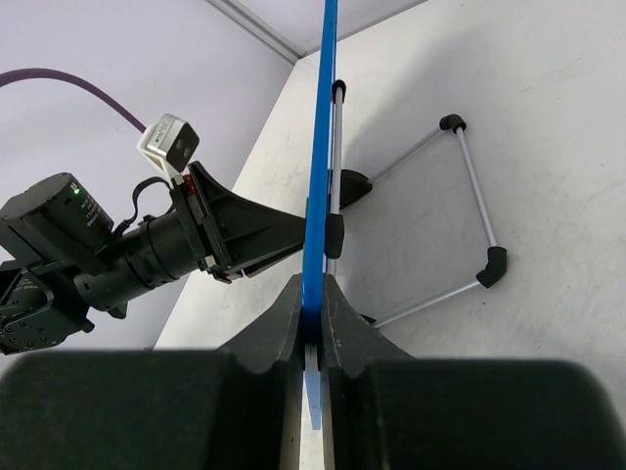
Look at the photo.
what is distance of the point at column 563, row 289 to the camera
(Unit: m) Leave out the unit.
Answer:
0.195
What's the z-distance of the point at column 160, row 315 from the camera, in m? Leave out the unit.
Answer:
0.831
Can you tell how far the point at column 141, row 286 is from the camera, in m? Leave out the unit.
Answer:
0.326
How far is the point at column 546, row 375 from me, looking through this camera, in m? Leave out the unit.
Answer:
0.032
